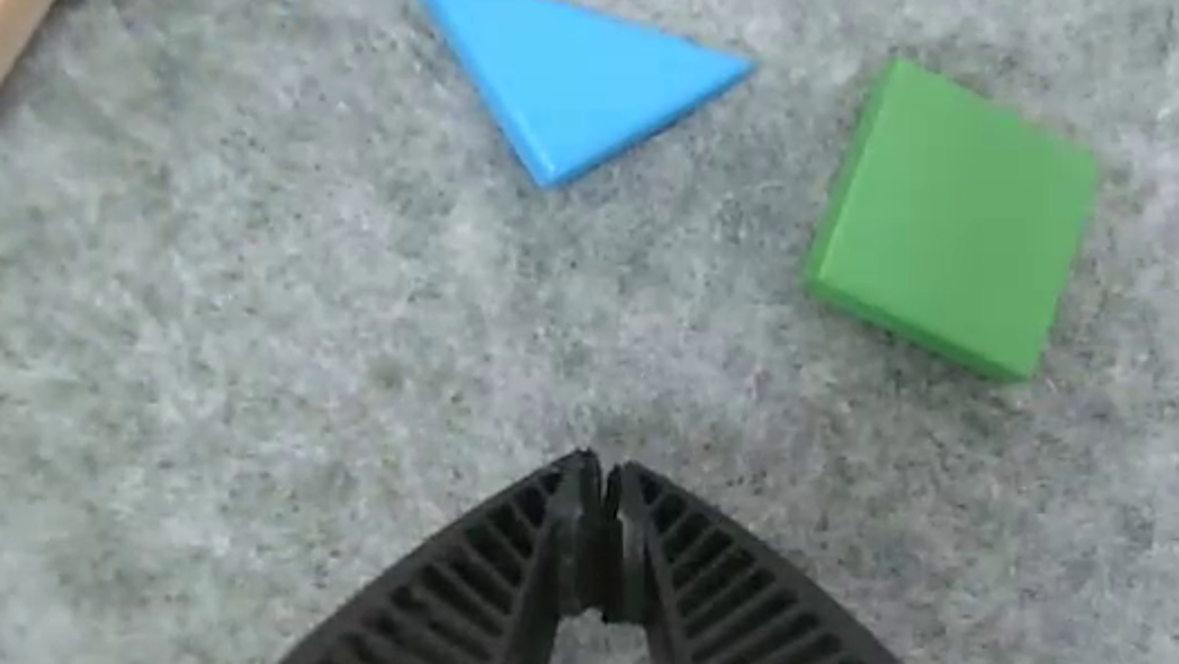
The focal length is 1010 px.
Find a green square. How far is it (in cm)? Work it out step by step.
Pixel: (955, 216)
Endpoints: (911, 338), (1000, 108)
Size in the image = sqrt((1000 - 911)**2 + (338 - 108)**2) = 247 px
True size ~ 3.6 cm
Distance from the camera = focal length * true size / size in the image = 1010 * 3.6 / 247 = 14.7 cm
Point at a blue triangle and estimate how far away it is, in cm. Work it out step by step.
Pixel: (572, 81)
Endpoints: (533, 178), (584, 8)
Size in the image = sqrt((584 - 533)**2 + (178 - 8)**2) = 177 px
True size ~ 2.4 cm
Distance from the camera = focal length * true size / size in the image = 1010 * 2.4 / 177 = 13.7 cm
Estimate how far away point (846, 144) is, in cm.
15.1
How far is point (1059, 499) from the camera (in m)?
0.152
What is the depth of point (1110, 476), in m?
0.154
